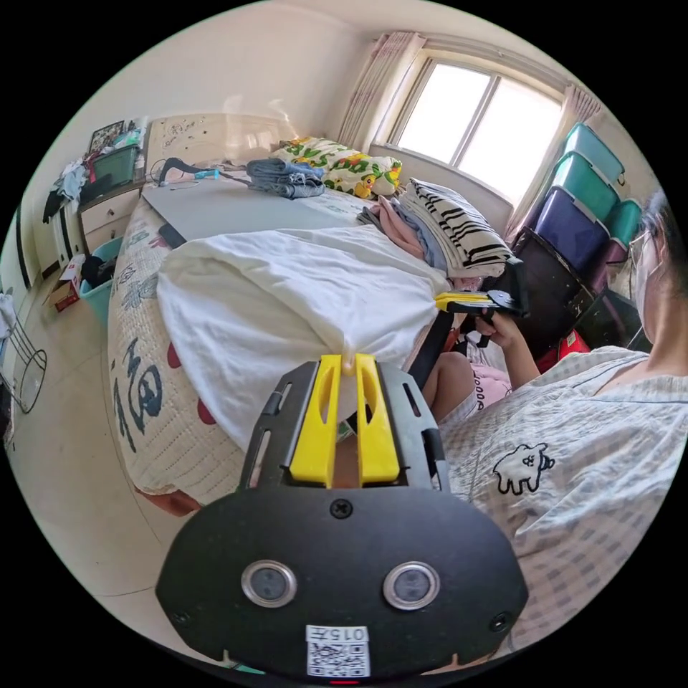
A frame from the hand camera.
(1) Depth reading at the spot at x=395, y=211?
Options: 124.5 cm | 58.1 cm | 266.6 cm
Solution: 58.1 cm
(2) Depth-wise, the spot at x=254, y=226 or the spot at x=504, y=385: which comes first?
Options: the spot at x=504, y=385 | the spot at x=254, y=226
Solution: the spot at x=254, y=226
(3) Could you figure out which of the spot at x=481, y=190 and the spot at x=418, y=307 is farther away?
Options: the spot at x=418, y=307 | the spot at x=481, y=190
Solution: the spot at x=481, y=190
